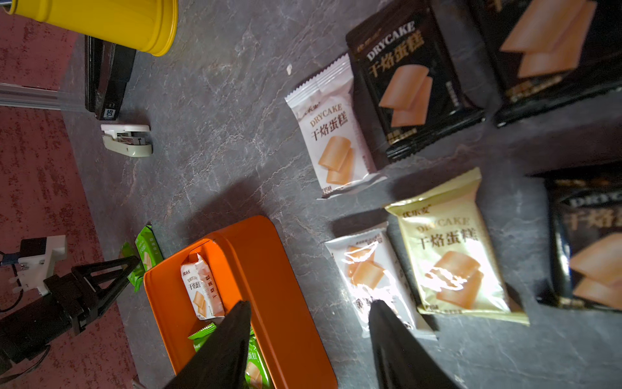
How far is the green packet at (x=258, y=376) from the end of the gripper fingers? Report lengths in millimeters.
Around 220 millimeters, I'd say.
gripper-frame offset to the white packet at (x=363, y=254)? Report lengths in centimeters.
Move the gripper 4 centimeters to the right, 2 centimeters down and 6 centimeters forward.
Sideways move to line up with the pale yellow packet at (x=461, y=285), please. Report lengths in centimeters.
Maybe 9 centimeters to the right.
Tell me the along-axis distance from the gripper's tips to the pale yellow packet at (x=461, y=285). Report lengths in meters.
0.03 meters forward.
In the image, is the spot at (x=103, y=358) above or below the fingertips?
The spot at (x=103, y=358) appears below the fingertips in the image.
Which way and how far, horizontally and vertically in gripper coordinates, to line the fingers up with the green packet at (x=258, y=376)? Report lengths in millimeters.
In the gripper frame, pointing the fingers straight at the green packet at (x=258, y=376) calls for a shift of 57 millimeters to the left and 200 millimeters down.
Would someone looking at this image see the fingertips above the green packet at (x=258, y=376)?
Yes.
